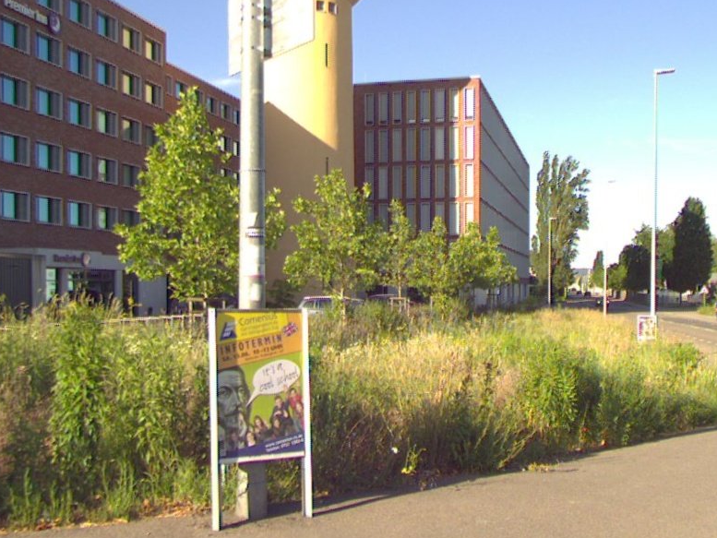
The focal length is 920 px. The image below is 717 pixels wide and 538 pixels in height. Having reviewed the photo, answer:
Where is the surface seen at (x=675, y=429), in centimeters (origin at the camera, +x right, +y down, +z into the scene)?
(334, 163, 974)

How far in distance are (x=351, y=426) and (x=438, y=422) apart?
0.69 m

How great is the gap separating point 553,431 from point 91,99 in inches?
2114

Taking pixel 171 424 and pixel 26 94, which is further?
pixel 26 94

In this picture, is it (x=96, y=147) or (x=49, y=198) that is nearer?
(x=49, y=198)

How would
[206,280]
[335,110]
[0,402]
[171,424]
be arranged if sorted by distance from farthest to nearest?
[335,110], [206,280], [0,402], [171,424]

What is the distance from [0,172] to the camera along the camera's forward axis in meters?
48.2

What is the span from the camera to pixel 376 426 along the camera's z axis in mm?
7507

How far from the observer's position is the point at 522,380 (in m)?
8.70

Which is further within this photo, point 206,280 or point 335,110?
point 335,110

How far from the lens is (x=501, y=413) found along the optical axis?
8068mm

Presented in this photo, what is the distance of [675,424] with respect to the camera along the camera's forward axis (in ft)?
32.3

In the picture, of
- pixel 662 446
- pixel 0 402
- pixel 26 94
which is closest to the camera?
pixel 0 402

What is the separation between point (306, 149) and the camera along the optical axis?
72959 mm

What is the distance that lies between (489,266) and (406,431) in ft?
162

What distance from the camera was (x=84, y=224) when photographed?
185 feet

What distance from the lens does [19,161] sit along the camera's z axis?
4985 centimetres

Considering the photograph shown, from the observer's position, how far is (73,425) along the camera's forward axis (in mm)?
6176

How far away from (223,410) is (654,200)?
25496 millimetres

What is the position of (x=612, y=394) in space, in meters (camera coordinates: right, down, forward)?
(2.48, 1.19, 9.04)

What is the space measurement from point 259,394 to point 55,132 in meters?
51.5

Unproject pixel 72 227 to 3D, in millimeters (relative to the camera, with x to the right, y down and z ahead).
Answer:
(-17338, -2428, 54915)

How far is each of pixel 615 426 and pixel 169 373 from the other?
14.9 ft
